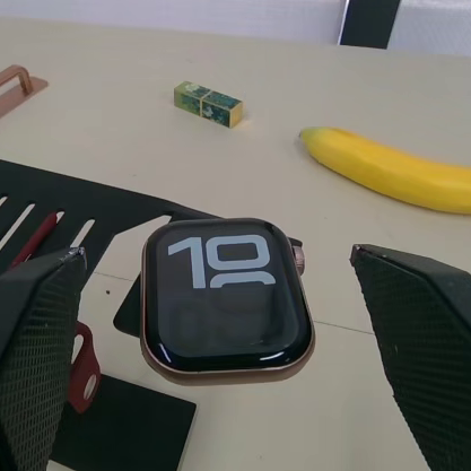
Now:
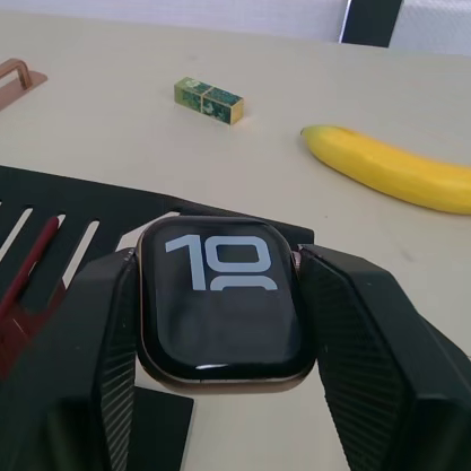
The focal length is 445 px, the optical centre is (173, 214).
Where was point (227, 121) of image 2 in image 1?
[226, 124]
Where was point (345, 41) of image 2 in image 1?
[343, 43]
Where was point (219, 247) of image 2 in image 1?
moved
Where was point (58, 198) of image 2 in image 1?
moved
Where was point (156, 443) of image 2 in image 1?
[157, 443]
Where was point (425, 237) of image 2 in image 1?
[422, 237]
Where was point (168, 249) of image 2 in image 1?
moved
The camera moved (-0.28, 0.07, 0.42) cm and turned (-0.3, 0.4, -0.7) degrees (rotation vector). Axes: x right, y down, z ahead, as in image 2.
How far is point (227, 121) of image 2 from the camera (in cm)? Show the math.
In image 1: (226, 124)
Lens distortion: small
Corrected for the turn = (226, 124) rotated by (0.3, -0.4, 0.7) degrees = (224, 122)
Parallax in x = 224 - 227 = -3 px, too small to triangulate
Estimated depth ≈ 43.5 cm
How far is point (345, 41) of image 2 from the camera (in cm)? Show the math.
In image 1: (343, 43)
Lens distortion: small
Corrected for the turn = (343, 43) rotated by (0.3, -0.4, 0.7) degrees = (342, 43)
Parallax in x = 342 - 345 = -3 px, too small to triangulate
Estimated depth ≈ 67.3 cm
